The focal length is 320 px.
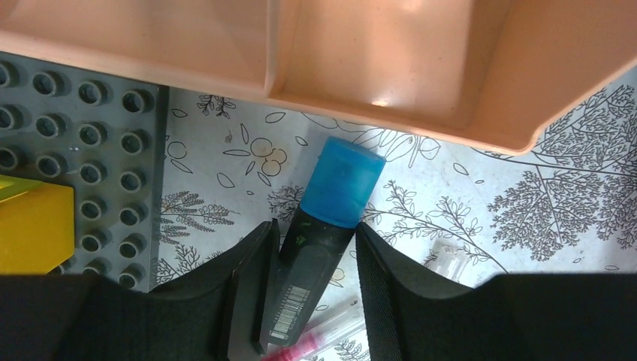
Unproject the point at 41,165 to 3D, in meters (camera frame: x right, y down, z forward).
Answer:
(-0.111, -0.007, 0.128)

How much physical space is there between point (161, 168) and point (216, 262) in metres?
0.068

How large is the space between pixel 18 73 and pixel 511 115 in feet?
0.587

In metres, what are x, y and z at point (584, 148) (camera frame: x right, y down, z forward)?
(0.118, -0.016, 0.142)

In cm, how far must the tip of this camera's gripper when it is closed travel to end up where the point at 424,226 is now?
5.2

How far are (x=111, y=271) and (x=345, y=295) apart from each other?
0.364 feet

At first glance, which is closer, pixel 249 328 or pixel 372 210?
pixel 249 328

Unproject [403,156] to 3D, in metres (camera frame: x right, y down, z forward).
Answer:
(0.037, -0.012, 0.142)

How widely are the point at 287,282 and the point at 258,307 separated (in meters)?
0.042

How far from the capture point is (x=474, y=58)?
12.7 centimetres

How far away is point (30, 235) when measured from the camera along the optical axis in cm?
11.6

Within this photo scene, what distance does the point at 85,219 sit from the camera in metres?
0.135

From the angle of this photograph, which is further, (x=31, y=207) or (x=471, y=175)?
(x=471, y=175)

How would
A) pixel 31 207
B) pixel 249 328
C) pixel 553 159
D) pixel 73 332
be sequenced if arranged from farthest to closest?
pixel 553 159 → pixel 31 207 → pixel 249 328 → pixel 73 332

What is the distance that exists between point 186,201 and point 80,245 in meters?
0.049

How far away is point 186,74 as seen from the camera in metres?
0.092

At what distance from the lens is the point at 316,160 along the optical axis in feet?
0.465

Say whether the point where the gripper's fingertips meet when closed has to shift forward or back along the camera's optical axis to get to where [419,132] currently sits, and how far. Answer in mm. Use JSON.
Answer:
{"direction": "back", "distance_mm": 52}

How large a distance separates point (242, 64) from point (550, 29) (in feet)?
0.304

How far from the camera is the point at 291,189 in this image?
14.6 cm

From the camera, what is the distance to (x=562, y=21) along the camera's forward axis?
9.0cm

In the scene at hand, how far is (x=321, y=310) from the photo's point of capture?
167 mm

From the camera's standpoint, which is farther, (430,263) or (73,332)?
(430,263)

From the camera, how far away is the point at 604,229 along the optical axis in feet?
0.510

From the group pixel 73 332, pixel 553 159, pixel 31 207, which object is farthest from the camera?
pixel 553 159

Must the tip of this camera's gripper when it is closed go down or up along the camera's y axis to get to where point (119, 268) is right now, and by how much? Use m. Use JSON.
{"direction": "down", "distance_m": 0.020}

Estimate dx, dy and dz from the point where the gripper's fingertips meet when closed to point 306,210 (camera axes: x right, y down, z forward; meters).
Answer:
(-0.004, -0.008, -0.016)
